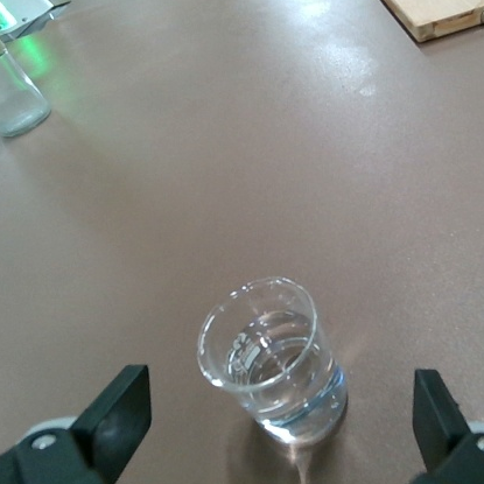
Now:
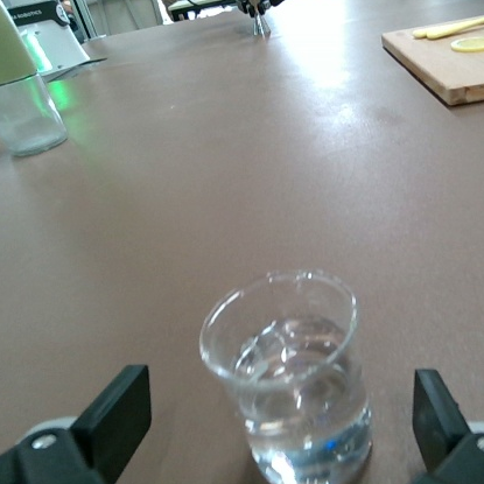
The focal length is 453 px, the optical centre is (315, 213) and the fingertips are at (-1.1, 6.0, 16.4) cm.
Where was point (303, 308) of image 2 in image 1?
[277, 305]
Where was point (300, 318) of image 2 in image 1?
[275, 314]
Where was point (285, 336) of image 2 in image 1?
[265, 332]
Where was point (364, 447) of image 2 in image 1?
[341, 399]
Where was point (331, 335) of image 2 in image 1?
[302, 325]
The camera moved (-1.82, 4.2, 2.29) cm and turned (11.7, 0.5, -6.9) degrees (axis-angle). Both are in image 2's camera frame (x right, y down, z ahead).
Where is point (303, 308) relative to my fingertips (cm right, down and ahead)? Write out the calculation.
In image 1: (277, 305)
Lens distortion: small
Without the rotation = (277, 305) rotated by (-11.7, -0.5, 6.9) degrees = (253, 401)
Shift in y = 401 - 308 = 93 px
Pixels from centre = 401 - 213 = 188 px
Depth = (focal length · move down - pixels from centre · move ahead) / shift = (453 · 4.2 - 188 · 2.29) / 93 = (1902.6 - 430.52) / 93 = 1472.08 / 93 = 15.8 cm
Right of the camera = (x - centre x) · depth / focal length = (303 - 315) · 15.8 / 453 = -0.4 cm
Down from the camera = (y - centre y) · depth / focal length = (308 - 213) · 15.8 / 453 = 3.3 cm
Offset = (right, down, depth) - fingertips = (-0.4, 3.3, 15.8) - (-1.1, 6.0, 16.4) = (0.7, -2.7, -0.6) cm
Between the fingers? no
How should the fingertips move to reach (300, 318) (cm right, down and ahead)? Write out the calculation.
In image 1: (275, 314)
Lens distortion: small
Without the rotation = (275, 314) rotated by (-11.7, -0.5, 6.9) degrees = (250, 411)
Shift in y = 411 - 318 = 93 px
Pixels from centre = 411 - 213 = 198 px
Depth = (focal length · move down - pixels from centre · move ahead) / shift = (453 · 4.2 - 198 · 2.29) / 93 = (1902.6 - 453.42) / 93 = 1449.18 / 93 = 15.6 cm
Right of the camera = (x - centre x) · depth / focal length = (300 - 315) · 15.6 / 453 = -0.5 cm
Down from the camera = (y - centre y) · depth / focal length = (318 - 213) · 15.6 / 453 = 3.6 cm
Offset = (right, down, depth) - fingertips = (-0.5, 3.6, 15.6) - (-1.1, 6.0, 16.4) = (0.6, -2.4, -0.8) cm
Between the fingers? no
